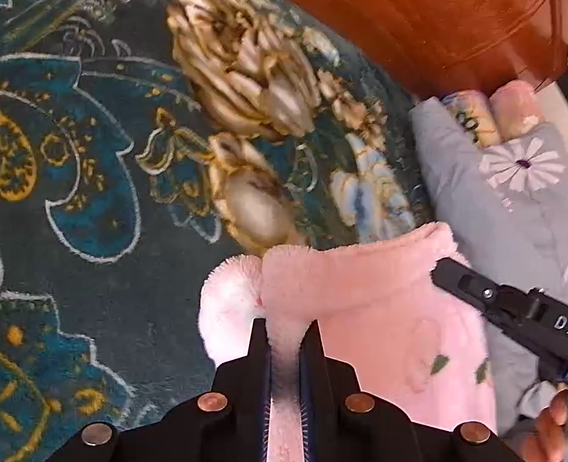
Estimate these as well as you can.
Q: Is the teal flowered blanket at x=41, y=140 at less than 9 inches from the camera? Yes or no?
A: Yes
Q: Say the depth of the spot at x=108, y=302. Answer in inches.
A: Around 4.9 inches
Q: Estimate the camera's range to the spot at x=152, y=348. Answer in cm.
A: Around 13.4 centimeters
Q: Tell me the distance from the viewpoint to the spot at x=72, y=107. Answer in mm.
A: Around 132 millimeters
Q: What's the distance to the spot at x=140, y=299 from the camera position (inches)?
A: Around 5.4 inches
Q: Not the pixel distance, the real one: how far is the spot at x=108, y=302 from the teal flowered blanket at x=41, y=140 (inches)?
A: Around 2.6 inches
